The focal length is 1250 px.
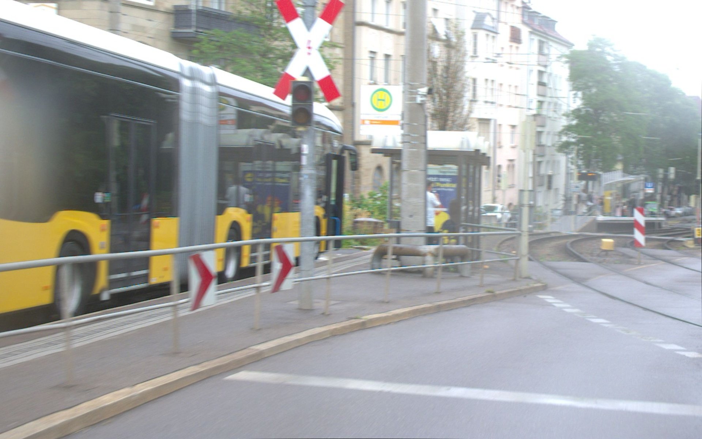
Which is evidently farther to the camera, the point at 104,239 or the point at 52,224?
the point at 104,239

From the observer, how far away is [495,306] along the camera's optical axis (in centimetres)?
1880

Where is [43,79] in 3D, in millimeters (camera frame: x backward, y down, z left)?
(-15801, -1693, 3853)

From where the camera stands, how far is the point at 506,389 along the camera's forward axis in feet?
34.9

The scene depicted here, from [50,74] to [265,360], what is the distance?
6.20m

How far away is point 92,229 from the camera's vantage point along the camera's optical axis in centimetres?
1362

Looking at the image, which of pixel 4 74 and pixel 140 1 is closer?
pixel 4 74

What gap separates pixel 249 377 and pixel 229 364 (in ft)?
1.31

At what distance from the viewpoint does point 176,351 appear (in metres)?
11.3

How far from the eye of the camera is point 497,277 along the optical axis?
2372cm

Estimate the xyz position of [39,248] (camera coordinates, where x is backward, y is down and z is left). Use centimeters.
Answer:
(-1239, 33, 306)

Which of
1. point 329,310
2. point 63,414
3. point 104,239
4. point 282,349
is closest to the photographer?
point 63,414

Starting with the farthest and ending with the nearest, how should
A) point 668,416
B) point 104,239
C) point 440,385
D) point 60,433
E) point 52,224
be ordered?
point 104,239 > point 52,224 > point 440,385 > point 668,416 > point 60,433

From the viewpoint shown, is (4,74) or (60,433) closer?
(60,433)

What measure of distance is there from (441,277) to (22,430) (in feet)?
47.4

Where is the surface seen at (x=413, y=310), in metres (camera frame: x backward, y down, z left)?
(-16.40, 1.24, -0.85)

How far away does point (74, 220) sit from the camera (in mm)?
13161

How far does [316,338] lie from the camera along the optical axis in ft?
42.7

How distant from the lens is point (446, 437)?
8.43 meters

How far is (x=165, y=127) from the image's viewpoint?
51.8ft

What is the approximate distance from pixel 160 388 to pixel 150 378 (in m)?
1.94

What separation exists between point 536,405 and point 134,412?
10.3 feet

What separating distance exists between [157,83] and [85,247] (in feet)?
7.13
